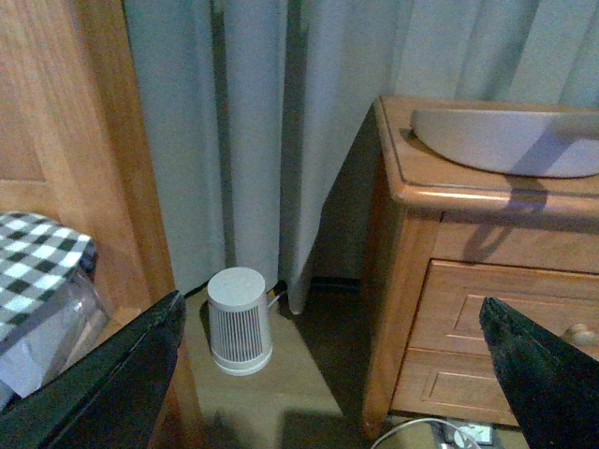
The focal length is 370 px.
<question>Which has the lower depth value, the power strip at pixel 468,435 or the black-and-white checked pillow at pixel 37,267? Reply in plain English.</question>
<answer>Of the black-and-white checked pillow at pixel 37,267 and the power strip at pixel 468,435, the one nearer the lens is the black-and-white checked pillow.</answer>
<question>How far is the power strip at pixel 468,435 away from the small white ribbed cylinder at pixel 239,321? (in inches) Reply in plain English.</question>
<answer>The 3D distance between the power strip at pixel 468,435 and the small white ribbed cylinder at pixel 239,321 comes to 17.4in.</answer>
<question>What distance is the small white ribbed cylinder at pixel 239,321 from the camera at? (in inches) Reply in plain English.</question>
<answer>From the viewpoint of this photo, the small white ribbed cylinder at pixel 239,321 is 27.8in away.</answer>
